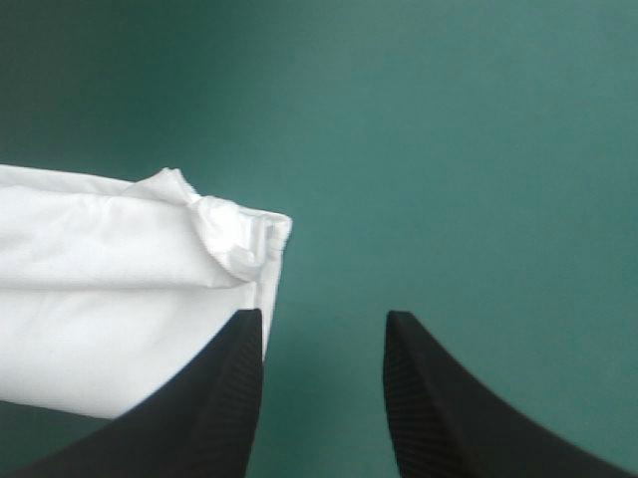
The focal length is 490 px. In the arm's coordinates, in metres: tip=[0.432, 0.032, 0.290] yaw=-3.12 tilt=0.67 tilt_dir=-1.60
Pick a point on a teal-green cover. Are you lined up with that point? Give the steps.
Teal-green cover: pixel (449, 149)
Where the gripper would land, going straight down: (302, 360)
Offset right in the image ≈ 0.102 m
Offset up in the image ≈ 0.150 m
Image right, in the arm's axes = (cos(yaw), sin(yaw)) = (cos(-3.12), sin(-3.12)) = (-1.000, -0.022)
Image up, in the arm's axes = (-sin(yaw), cos(yaw)) = (0.022, -1.000)
Move = offset right × image right + offset up × image up = 0.102 × (-1.000, -0.022) + 0.150 × (0.022, -1.000) = (-0.099, -0.152) m
Goal = tip + move = (0.432, 0.032) + (-0.099, -0.152) = (0.333, -0.120) m
Length of the move = √((-0.099)² + (-0.152)²) = 0.181 m
Lined up (within 0.02 m)? 0.181 ≥ 0.02, so no
